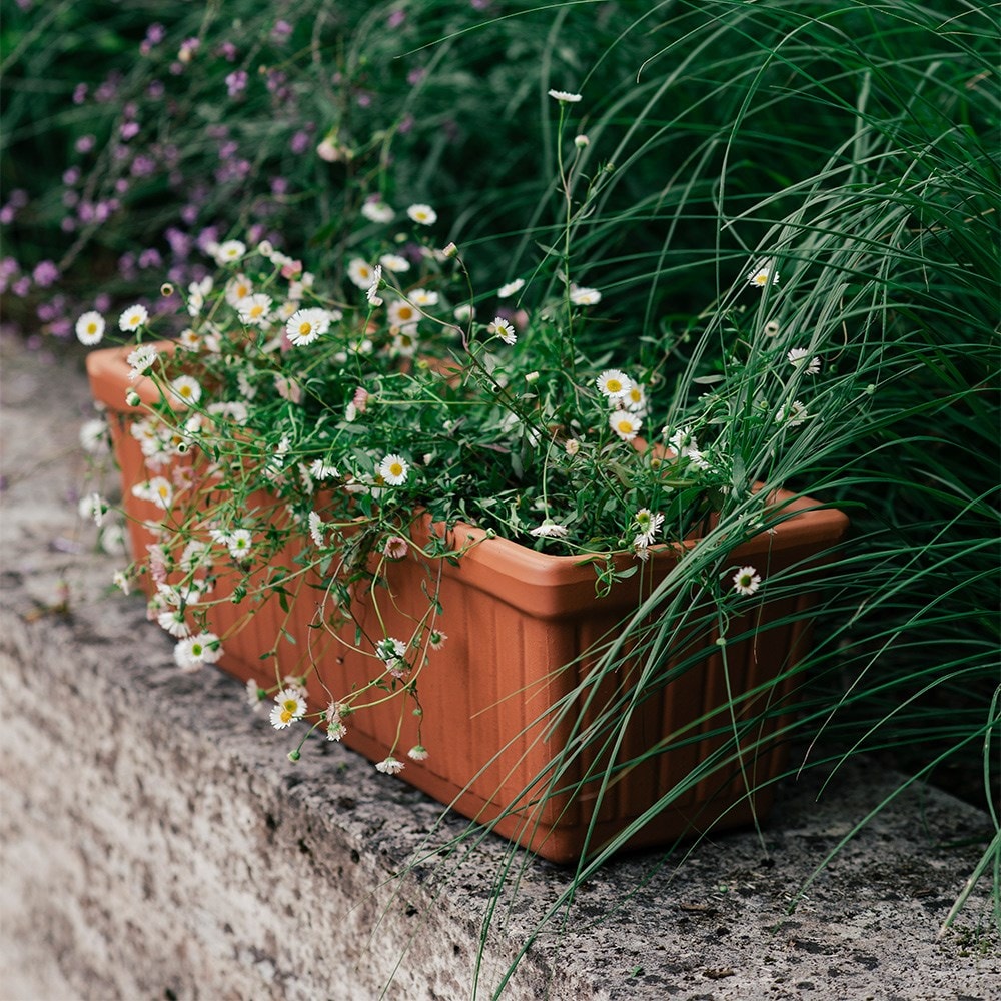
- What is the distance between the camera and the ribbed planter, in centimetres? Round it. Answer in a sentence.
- From where the picture was taken, the ribbed planter is about 94 cm away.
